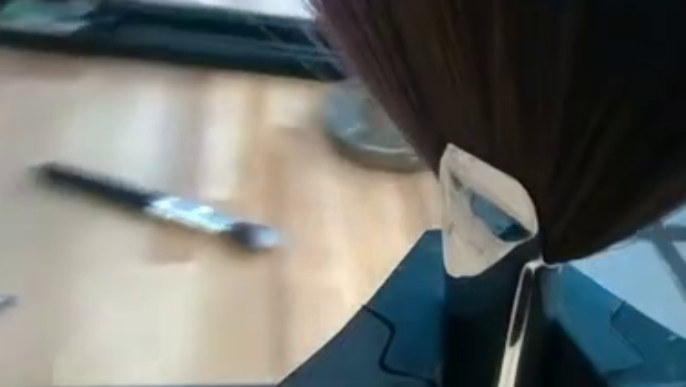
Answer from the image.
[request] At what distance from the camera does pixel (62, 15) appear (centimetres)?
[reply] Roughly 48.1cm from the viewpoint.
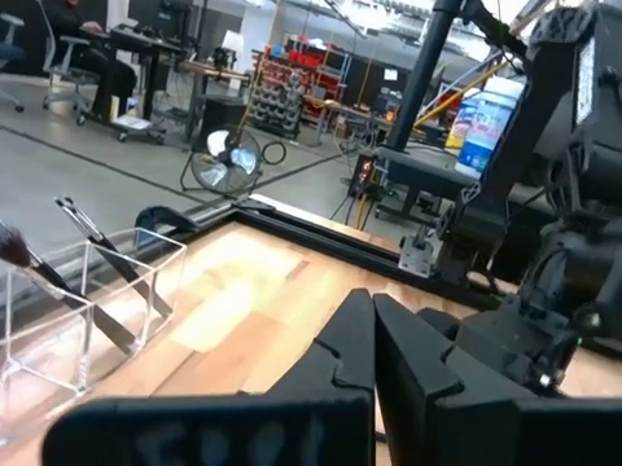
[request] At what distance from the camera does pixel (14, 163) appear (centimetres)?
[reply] Roughly 277.0cm from the viewpoint.
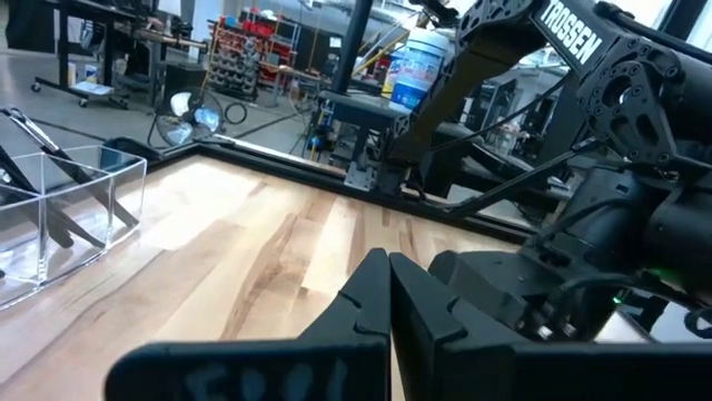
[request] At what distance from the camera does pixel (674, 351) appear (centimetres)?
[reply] Roughly 3.7cm from the viewpoint.
